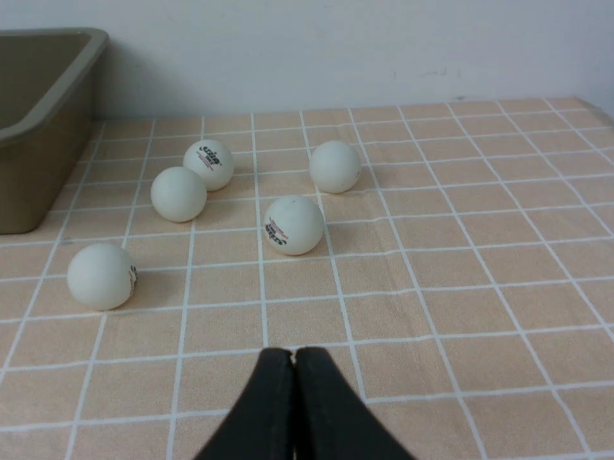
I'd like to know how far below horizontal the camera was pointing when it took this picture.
36 degrees.
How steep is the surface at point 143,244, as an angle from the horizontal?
0 degrees.
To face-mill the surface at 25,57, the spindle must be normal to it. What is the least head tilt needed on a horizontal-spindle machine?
5 degrees.
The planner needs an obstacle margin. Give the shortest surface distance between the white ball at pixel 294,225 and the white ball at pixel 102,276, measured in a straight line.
8.4 cm.
